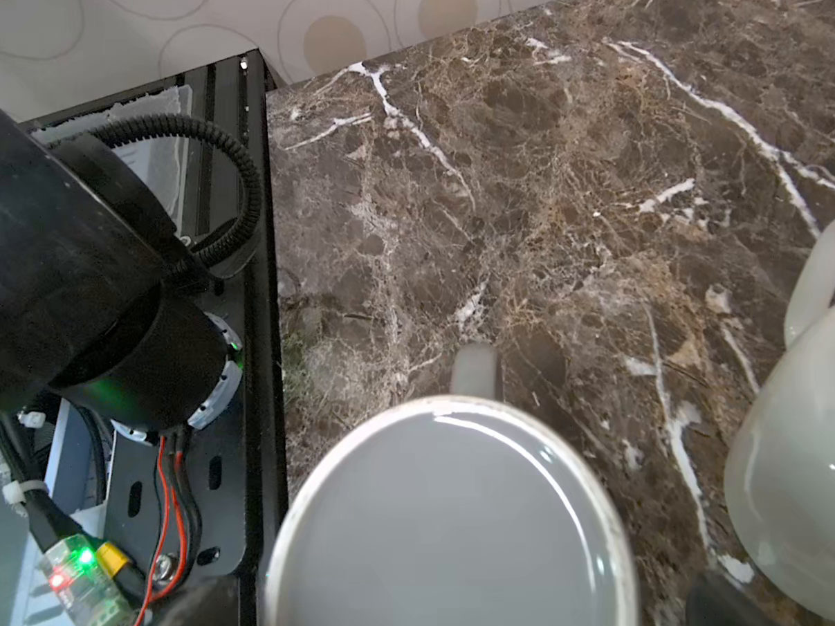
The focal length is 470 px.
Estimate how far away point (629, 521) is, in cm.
19.5
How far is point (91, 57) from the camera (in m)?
0.394
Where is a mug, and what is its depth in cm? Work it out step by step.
Location: (452, 597)
Edge pixels: (273, 548), (629, 548)
Size in the image = 629 − 273 = 356 px
Actual size ≈ 7.3 cm
Distance = focal length × actual size / size in the image = 470 × 7.3 / 356 = 9.6 cm
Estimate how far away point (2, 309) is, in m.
0.133
